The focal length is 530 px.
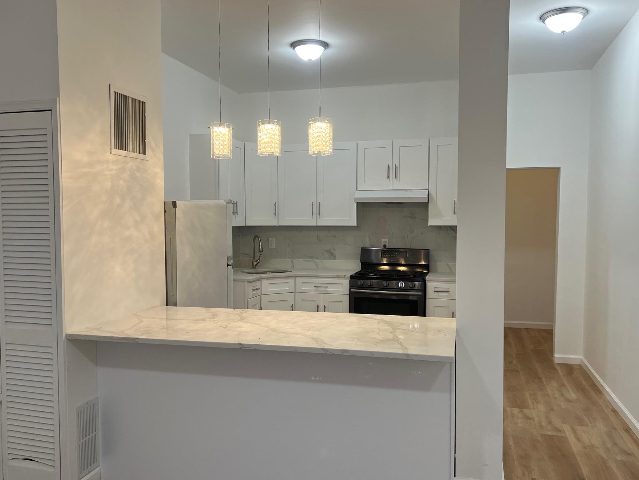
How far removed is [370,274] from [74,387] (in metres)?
3.09

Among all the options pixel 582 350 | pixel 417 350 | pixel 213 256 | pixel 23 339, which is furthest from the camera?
pixel 582 350

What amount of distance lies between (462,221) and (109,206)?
74.7 inches

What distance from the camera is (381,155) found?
5.29 m

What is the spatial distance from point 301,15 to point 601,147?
114 inches

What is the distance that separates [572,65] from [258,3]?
3.16m

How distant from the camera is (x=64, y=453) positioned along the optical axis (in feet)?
8.83

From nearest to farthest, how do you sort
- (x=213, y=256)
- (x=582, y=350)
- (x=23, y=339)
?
(x=23, y=339) < (x=213, y=256) < (x=582, y=350)

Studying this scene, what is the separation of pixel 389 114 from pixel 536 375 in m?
2.97

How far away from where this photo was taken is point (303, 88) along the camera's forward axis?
5833 millimetres

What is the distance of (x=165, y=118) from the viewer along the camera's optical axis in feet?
14.8

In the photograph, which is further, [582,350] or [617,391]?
[582,350]

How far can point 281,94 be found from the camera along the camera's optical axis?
5933mm

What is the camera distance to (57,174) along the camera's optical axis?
261 centimetres

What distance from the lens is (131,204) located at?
314 centimetres

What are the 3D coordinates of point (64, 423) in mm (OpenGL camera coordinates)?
(-1295, -930, -2693)

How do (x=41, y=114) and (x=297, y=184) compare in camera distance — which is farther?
(x=297, y=184)

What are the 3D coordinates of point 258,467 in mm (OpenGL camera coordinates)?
(-310, -1158, -2709)

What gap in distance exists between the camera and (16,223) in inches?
107

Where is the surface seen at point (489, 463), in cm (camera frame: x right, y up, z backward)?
(88, -116, -275)

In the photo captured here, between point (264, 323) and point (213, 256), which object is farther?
point (213, 256)

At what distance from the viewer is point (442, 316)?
16.6 feet

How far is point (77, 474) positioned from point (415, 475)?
5.67 ft
